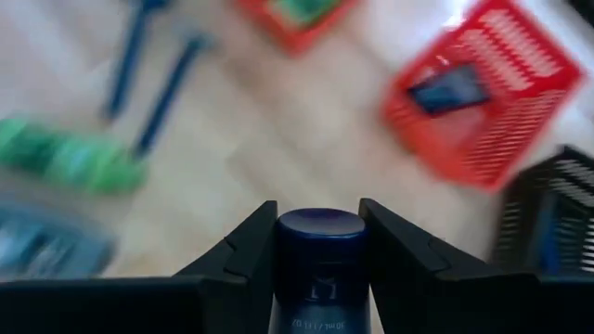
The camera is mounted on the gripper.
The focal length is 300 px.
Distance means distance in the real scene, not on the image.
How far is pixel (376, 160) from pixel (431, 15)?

17 cm

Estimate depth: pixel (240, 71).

27 cm

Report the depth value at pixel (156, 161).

24 cm

